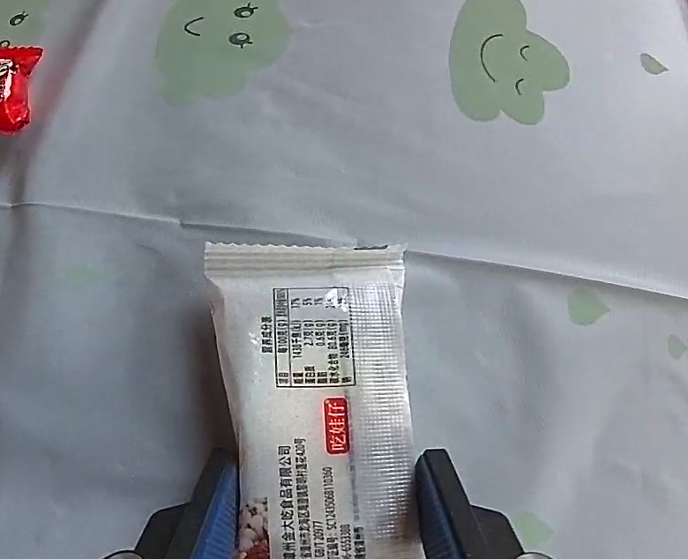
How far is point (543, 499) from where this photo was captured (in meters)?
0.12

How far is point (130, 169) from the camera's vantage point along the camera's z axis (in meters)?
0.15

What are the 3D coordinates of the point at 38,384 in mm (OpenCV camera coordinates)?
(-79, 26, 122)

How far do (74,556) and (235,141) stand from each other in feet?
0.40

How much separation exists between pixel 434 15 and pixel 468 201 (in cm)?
7.7

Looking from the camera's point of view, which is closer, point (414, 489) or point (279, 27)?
point (414, 489)

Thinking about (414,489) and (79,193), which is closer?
(414,489)

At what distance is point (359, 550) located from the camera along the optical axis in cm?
10.3

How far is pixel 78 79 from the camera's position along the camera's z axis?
0.510ft

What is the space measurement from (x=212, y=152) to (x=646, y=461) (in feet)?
0.50

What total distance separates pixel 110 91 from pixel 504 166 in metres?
0.12

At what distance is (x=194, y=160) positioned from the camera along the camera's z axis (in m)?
0.15

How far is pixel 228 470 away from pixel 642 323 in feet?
0.40

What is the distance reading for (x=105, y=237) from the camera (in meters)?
0.14

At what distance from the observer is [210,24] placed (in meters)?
0.17

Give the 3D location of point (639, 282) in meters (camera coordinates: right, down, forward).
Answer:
(0.090, 0.000, 0.148)

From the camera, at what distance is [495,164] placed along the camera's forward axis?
0.16 meters

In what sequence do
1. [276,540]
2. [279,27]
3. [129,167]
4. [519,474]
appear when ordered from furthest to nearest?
[279,27] > [129,167] > [519,474] > [276,540]

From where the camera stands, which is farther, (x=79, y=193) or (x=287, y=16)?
(x=287, y=16)

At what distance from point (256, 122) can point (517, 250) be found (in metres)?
0.08

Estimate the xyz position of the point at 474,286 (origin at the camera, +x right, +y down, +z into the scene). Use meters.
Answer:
(0.035, 0.002, 0.143)

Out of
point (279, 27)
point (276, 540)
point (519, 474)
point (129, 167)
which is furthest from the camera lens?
point (279, 27)

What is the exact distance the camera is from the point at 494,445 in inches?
5.03
